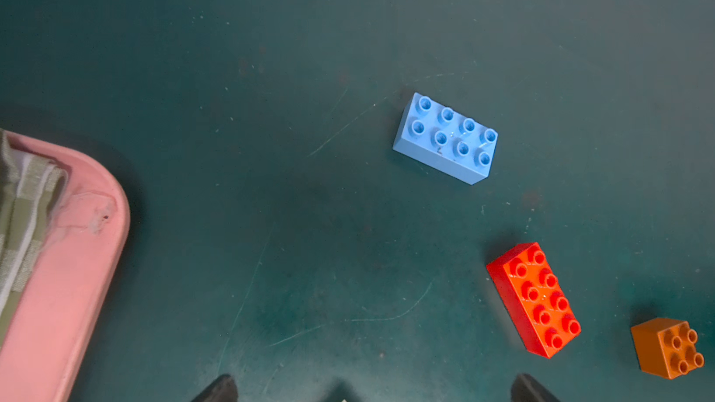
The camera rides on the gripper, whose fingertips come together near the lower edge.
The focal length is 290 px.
### Q: fingertip offset to the long blue brick in gripper frame (inches)? No need to be exact. Use a full sentence.
The TCP reaches the long blue brick after a tool-frame translation of 2 inches to the right, 2 inches up and 5 inches forward.

### How deep is the orange block at pixel (664, 338) relative to the fingertips, in the gripper's pointing direction (inches)? No need to be exact. Use a full sentence.
Along the tool axis, the orange block at pixel (664, 338) sits beyond the tool tip by 4 inches.

### Is the orange block at pixel (664, 338) left or right of the robot hand? Use a full sentence.
The orange block at pixel (664, 338) lies to the gripper's right.

